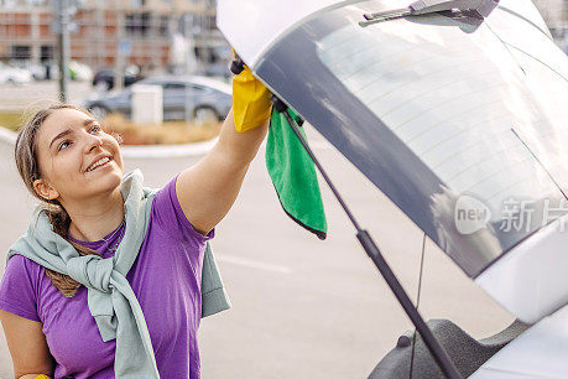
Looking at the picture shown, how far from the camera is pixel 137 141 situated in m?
19.3

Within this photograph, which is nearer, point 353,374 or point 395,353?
point 395,353

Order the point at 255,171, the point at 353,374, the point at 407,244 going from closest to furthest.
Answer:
the point at 353,374 → the point at 407,244 → the point at 255,171

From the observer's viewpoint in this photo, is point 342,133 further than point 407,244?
No

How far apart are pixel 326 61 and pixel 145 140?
59.6 feet

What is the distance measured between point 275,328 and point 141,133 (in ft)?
46.2

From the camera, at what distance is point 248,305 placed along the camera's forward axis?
7035 mm

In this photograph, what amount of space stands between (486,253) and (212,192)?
31.1 inches

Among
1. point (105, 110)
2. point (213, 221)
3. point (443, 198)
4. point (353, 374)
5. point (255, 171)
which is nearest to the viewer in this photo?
point (443, 198)

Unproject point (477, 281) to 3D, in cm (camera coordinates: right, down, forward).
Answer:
(32, 15, 141)

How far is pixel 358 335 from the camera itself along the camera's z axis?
20.5 feet

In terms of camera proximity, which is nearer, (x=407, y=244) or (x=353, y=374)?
(x=353, y=374)

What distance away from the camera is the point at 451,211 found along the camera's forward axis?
145cm

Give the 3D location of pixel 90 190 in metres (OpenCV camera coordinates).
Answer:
(-0.49, 0.00, 2.07)

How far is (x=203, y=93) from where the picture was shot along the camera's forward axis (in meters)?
24.4

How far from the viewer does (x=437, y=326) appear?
1.89 m

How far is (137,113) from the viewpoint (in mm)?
22637

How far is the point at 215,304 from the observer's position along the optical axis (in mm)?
2248

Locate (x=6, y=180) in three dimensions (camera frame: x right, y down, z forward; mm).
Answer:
(-4717, -160, 13900)

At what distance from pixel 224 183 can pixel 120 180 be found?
31cm

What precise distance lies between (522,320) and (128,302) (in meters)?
0.97

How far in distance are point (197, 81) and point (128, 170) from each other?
10.6 m

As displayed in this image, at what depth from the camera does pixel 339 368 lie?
5.56m
